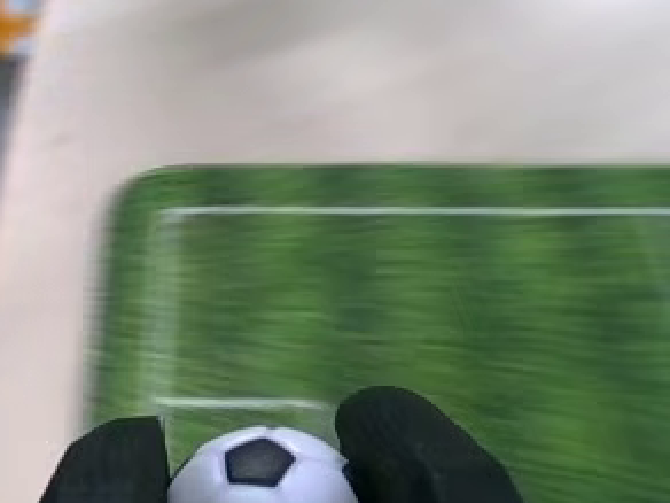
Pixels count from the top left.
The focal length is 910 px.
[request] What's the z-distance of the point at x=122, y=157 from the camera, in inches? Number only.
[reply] 8.4
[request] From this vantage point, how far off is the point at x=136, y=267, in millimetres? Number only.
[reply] 190
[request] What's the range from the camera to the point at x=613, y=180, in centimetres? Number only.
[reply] 21.4
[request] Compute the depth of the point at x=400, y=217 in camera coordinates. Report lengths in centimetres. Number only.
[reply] 20.3
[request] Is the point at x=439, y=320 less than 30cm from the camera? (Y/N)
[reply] Y
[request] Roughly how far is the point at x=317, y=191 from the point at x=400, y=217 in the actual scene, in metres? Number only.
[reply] 0.019
